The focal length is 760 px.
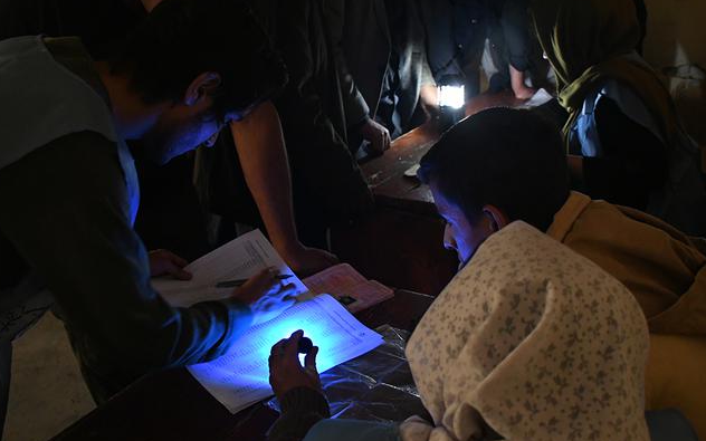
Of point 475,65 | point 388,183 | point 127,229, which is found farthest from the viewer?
point 475,65

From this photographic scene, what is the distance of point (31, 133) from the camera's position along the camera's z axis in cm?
99

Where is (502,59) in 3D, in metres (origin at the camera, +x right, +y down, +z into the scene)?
(0.65, -0.70, 3.27)

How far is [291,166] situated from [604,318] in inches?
54.9

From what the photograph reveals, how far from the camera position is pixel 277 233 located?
1753mm

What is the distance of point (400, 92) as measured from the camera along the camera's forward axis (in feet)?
9.55

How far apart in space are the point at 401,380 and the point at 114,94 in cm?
66

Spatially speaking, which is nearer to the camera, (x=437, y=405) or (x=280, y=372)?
(x=437, y=405)

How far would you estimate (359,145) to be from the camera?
2.53m

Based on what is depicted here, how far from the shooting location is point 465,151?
1.22 m

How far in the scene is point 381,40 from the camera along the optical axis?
2559 millimetres

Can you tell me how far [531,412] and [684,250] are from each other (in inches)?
21.9

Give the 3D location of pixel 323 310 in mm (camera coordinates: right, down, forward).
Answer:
(-57, 174, 1472)

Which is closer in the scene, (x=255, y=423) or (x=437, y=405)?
(x=437, y=405)

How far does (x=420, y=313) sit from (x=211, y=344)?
1.51 ft

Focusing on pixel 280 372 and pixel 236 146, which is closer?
pixel 280 372

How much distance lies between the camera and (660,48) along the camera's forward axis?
331 cm

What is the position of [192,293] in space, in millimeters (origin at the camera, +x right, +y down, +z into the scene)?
(-312, 141, 1495)

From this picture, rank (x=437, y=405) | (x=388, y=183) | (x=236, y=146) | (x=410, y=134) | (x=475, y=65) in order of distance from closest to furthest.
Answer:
(x=437, y=405) → (x=236, y=146) → (x=388, y=183) → (x=410, y=134) → (x=475, y=65)

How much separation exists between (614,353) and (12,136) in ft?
2.53

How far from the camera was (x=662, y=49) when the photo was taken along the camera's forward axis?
331 cm

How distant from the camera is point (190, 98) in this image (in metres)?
1.18

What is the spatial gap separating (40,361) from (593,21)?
2.26 meters
